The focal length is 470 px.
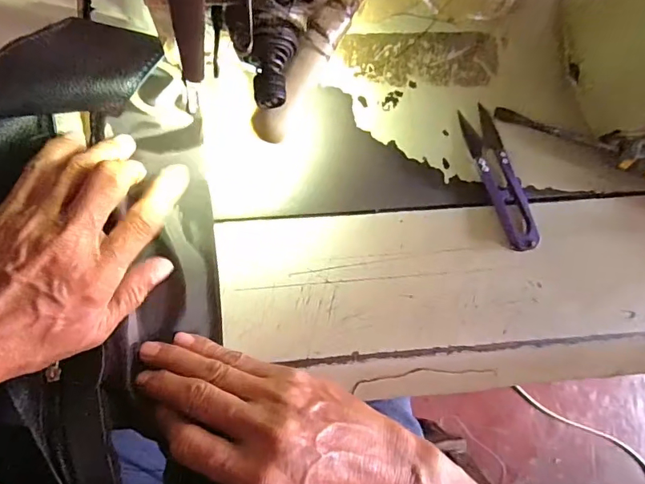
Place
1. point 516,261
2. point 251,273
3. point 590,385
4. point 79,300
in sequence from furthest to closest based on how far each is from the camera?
point 590,385 → point 516,261 → point 251,273 → point 79,300

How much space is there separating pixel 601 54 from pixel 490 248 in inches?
5.58

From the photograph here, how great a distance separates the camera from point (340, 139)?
32.2cm

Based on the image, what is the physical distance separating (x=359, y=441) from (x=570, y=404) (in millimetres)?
1104

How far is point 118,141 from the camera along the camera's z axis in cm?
27.7

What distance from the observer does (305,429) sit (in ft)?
0.767

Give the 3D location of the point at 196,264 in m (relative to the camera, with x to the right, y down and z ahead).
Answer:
(-0.080, 0.014, 0.289)

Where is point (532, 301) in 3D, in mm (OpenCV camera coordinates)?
(139, 41, 333)

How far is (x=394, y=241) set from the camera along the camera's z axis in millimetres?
318

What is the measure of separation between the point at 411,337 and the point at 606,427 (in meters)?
1.113

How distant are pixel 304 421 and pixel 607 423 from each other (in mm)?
1200

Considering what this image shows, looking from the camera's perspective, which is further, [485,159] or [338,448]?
[485,159]

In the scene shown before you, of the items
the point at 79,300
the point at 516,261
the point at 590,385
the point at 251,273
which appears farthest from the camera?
the point at 590,385

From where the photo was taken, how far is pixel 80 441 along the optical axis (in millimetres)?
263

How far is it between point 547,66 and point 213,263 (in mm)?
270

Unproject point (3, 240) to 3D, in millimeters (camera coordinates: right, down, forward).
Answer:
(-160, -1, 219)

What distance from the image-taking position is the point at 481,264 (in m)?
0.328

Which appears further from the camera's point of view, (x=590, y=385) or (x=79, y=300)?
(x=590, y=385)

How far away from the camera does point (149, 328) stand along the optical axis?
0.912 ft

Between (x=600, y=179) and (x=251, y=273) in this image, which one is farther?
(x=600, y=179)

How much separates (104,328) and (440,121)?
255 mm

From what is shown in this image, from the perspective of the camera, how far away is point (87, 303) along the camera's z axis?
0.762 ft

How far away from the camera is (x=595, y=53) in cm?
33.9
